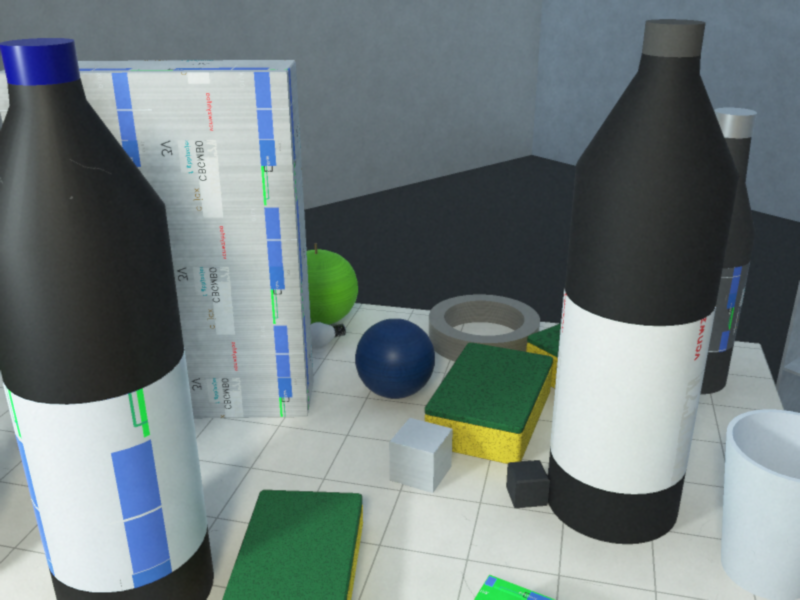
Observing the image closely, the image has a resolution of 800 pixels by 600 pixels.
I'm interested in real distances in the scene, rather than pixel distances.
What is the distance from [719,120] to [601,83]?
12.031 feet

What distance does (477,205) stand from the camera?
3677 millimetres

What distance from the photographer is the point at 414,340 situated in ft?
2.08

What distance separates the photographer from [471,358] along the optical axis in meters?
0.66

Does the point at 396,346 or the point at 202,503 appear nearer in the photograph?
the point at 202,503

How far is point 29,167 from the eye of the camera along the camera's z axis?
33.7 cm

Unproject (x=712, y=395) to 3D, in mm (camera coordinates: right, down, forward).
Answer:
(263, 80, 666)

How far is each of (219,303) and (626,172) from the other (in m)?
0.32

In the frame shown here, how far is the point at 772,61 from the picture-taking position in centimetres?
335.7

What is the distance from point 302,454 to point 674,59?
37.1 centimetres

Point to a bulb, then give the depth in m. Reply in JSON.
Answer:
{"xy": [325, 333], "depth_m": 0.734}

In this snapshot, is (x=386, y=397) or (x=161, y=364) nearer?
(x=161, y=364)

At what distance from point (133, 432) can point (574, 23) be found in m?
4.11

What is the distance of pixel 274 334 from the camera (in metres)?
0.61

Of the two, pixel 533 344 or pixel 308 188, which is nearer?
pixel 533 344

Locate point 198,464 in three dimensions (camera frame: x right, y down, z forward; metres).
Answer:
(-0.112, 0.092, 0.441)

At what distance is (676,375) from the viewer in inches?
17.89

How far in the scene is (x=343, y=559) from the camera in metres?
0.46
